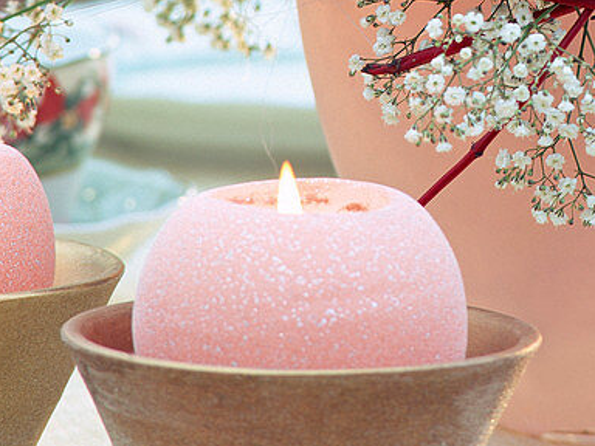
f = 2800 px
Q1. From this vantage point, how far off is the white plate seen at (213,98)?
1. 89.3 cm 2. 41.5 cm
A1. 1

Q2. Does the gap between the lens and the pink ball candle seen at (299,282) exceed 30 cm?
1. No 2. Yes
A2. 2

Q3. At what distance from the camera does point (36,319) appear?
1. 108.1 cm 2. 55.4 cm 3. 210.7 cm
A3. 2

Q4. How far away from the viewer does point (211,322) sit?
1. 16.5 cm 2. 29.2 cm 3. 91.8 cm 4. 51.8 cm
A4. 4

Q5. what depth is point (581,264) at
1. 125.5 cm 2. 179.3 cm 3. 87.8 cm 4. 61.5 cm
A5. 4

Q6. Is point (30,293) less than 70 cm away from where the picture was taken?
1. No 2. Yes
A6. 2

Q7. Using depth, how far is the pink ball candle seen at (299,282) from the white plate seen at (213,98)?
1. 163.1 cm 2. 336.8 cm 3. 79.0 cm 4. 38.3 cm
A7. 4

